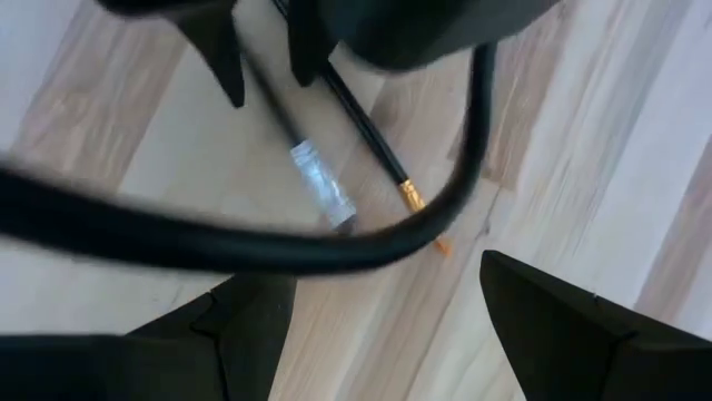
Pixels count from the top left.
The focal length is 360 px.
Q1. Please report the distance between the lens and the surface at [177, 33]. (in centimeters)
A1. Looks like 16.1 centimeters.

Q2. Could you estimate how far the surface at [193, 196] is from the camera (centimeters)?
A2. Estimated at 16.4 centimeters.

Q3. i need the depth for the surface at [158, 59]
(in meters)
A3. I'd say 0.161 meters.

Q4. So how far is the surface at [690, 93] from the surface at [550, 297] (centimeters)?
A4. Looks like 20.4 centimeters.

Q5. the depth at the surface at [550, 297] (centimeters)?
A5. The depth is 7.4 centimeters.

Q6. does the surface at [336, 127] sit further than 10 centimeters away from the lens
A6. yes

